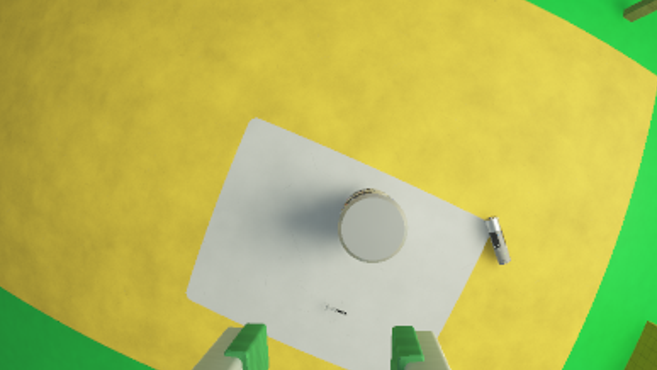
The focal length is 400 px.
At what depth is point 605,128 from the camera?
1.606 feet

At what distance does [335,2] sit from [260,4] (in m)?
0.10

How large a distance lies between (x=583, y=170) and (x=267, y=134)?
44.6 cm

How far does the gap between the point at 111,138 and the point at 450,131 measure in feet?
1.60

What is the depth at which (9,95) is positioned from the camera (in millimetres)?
556

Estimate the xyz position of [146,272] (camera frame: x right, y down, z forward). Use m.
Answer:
(-0.273, 0.123, 0.547)

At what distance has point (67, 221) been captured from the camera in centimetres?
55.5

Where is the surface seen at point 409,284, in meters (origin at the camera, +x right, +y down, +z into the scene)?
(0.110, 0.133, 0.520)

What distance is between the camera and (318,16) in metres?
0.51

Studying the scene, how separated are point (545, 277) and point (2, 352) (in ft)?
8.57

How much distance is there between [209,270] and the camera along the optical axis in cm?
53.9

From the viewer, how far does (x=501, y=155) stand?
0.50 m

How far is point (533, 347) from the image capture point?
0.51m

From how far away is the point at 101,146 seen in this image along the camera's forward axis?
544 millimetres
